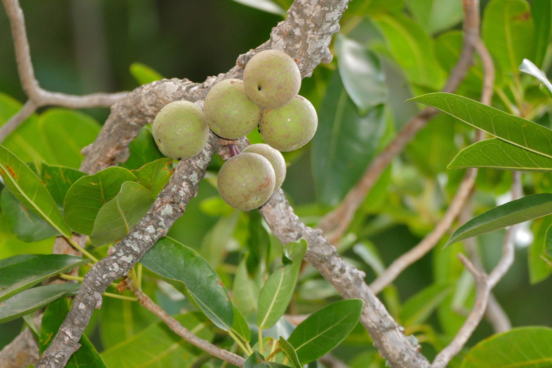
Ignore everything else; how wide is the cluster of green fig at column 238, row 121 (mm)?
45 mm

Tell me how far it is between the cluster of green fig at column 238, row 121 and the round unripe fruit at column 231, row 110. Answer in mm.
5 mm

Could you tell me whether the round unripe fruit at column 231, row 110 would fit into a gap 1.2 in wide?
yes

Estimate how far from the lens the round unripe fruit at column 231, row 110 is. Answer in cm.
18.5 cm

